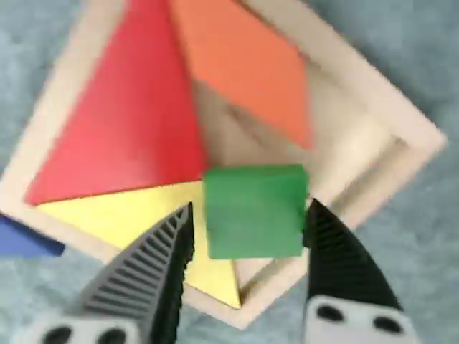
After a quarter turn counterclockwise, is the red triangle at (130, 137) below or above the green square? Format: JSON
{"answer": "below"}
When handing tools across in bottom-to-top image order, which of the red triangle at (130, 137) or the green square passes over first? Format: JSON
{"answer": "the green square"}
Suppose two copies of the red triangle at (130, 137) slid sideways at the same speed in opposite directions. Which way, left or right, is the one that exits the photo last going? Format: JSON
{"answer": "right"}
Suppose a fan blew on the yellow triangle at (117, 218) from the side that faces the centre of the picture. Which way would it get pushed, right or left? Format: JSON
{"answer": "left"}
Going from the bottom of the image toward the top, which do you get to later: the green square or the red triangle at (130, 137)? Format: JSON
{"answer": "the red triangle"}
